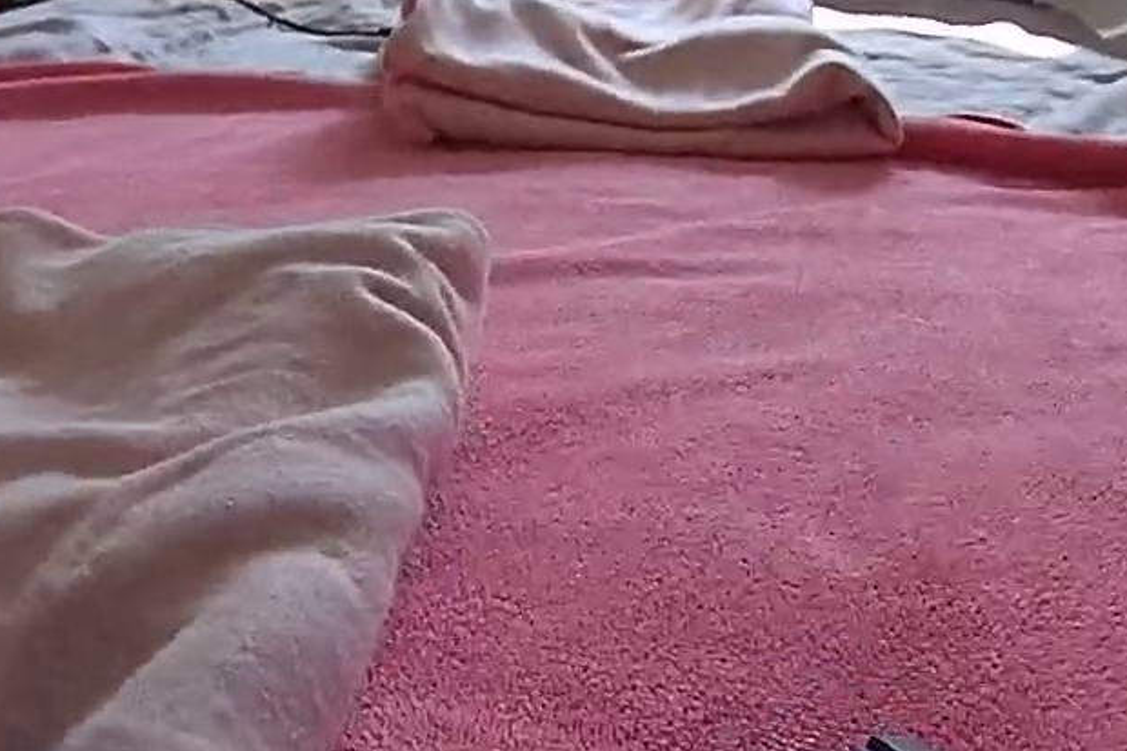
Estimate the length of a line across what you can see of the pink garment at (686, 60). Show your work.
Actual size ≈ 17.2 cm
Endpoints: (389, 38), (868, 74)
Size in pixels = √((868 - 389)² + (74 - 38)²) = 480 px
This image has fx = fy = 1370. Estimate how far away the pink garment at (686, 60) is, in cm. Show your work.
Distance from the camera = focal length × actual size / size in pixels = 1370 × 17.2 / 480 = 49.1 cm
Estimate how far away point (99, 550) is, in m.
0.17
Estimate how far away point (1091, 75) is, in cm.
67.8
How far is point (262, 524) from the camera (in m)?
0.17
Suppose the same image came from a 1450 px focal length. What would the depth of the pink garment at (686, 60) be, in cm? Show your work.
Distance from the camera = focal length × actual size / size in pixels = 1450 × 17.2 / 480 = 52.0 cm
